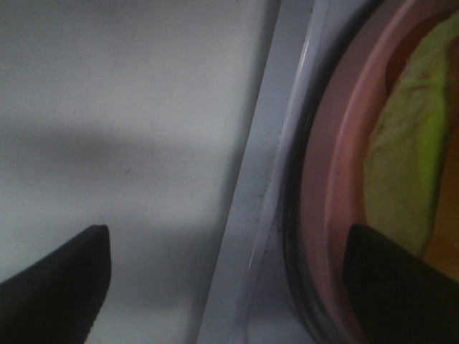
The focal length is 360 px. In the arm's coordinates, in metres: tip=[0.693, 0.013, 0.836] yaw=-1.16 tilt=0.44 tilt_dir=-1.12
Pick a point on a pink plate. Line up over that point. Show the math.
Pink plate: at (354, 98)
Going straight down, the gripper lands at: (158, 167)
Error right in the picture ~ 0.054 m
Error up in the picture ~ 0.047 m
Picture right, in the arm's axes = (cos(yaw), sin(yaw)) = (cos(-1.16), sin(-1.16)) = (0.399, -0.917)
Picture up, in the arm's axes = (-sin(yaw), cos(yaw)) = (0.917, 0.399)
Move = error right * picture right + error up * picture up = 0.054 * (0.399, -0.917) + 0.047 * (0.917, 0.399) = (0.065, -0.031) m
New position = tip + move = (0.693, 0.013) + (0.065, -0.031) = (0.758, -0.018) m
Length of the move = sqrt(0.065**2 + (-0.031)**2) = 0.072 m
Lined up already (within 0.02 m)? 0.072 >= 0.02, so no
